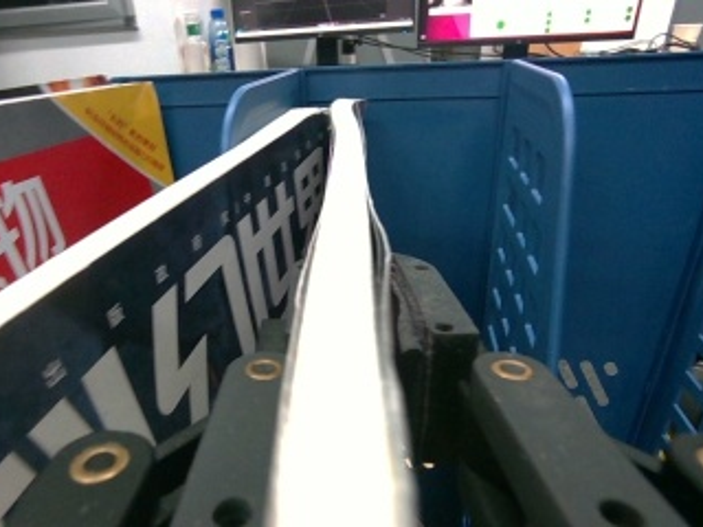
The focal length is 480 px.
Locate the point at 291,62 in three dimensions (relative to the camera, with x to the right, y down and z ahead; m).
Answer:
(-0.234, -0.771, 1.813)

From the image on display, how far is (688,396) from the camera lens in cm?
21.3

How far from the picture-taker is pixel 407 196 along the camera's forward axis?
0.207 meters

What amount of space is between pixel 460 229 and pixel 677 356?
109 millimetres

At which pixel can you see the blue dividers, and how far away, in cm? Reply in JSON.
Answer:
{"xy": [528, 198], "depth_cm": 14.7}

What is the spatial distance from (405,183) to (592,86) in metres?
0.077

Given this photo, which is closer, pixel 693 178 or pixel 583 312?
pixel 693 178

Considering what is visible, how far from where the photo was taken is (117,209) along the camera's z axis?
18.5 centimetres

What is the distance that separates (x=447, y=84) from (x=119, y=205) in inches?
5.44

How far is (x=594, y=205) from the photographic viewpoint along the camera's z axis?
20.1cm

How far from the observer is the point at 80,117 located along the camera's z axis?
169 millimetres

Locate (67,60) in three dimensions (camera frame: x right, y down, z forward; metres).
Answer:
(-0.788, -0.564, 1.258)

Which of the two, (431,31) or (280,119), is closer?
(280,119)

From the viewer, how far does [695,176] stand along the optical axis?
0.193 metres

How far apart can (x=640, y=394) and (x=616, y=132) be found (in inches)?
5.10

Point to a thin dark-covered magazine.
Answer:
(183, 330)

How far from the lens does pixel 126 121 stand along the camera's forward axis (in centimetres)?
18.9

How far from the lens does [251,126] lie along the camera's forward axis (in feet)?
0.419

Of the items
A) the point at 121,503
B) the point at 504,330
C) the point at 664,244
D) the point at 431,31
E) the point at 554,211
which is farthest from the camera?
the point at 431,31
